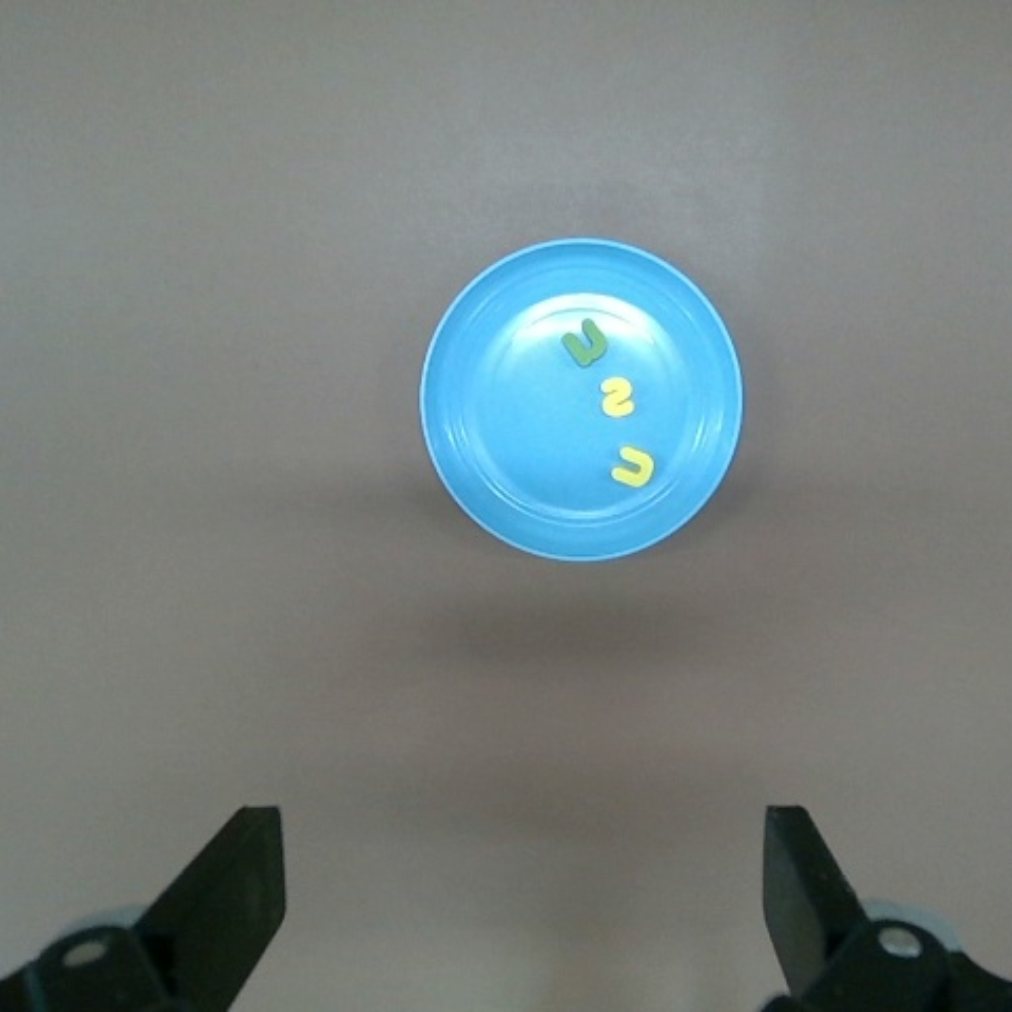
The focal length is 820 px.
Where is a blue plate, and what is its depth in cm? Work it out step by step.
Location: (507, 452)
Endpoints: (420, 400), (743, 400)
Size in the image = 743 − 420 = 323 px
Physical size ≈ 19.8 cm
Depth = focal length × physical size ÷ size in the image = 820 × 19.8 ÷ 323 = 50.3 cm
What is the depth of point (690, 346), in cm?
50.5
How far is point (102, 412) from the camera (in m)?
0.523
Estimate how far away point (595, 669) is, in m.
0.563
